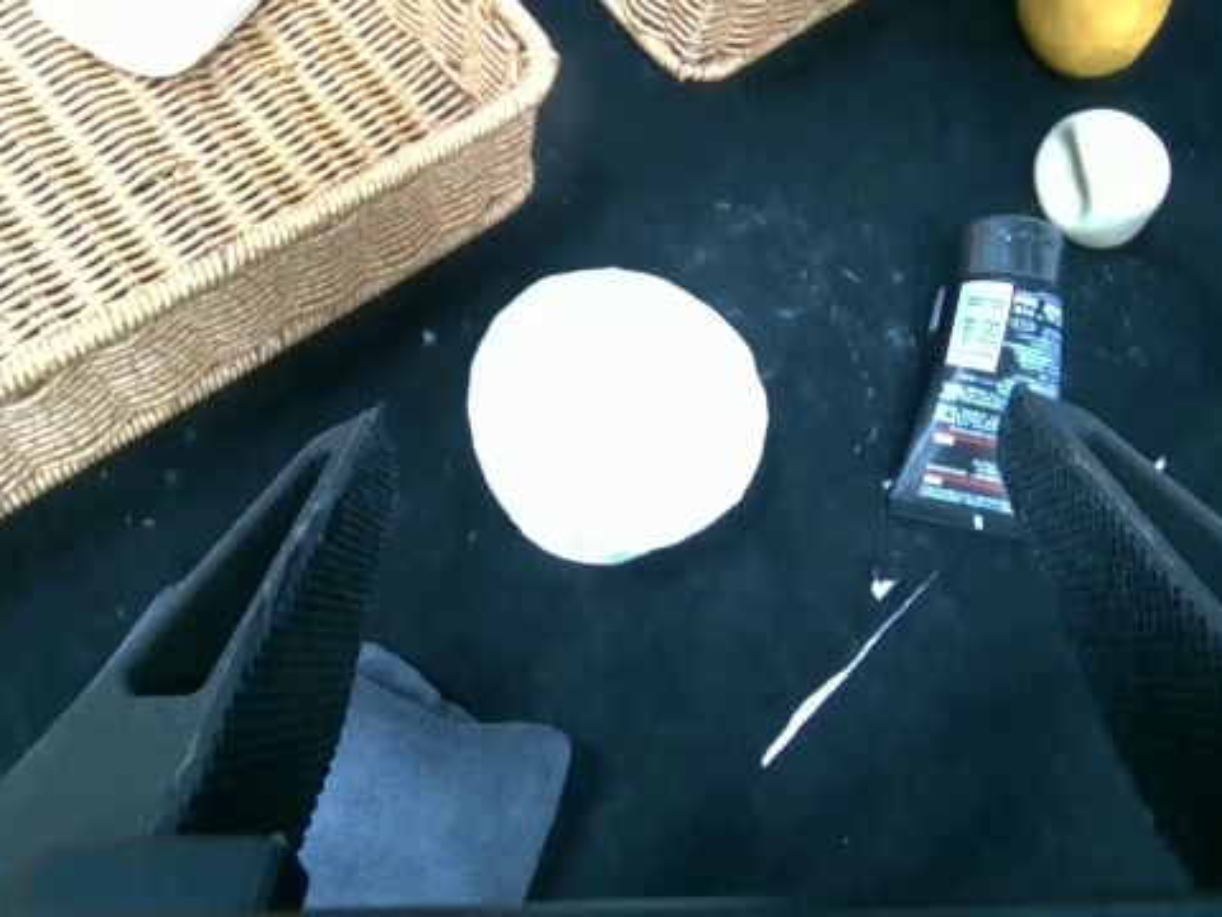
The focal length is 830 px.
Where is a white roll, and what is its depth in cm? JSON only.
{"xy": [619, 403], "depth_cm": 28.3}
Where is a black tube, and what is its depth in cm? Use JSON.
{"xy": [996, 309], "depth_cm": 32.9}
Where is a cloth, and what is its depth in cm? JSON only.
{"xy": [436, 803], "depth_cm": 22.5}
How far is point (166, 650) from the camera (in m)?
0.077
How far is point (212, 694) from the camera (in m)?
0.072
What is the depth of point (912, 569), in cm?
32.5
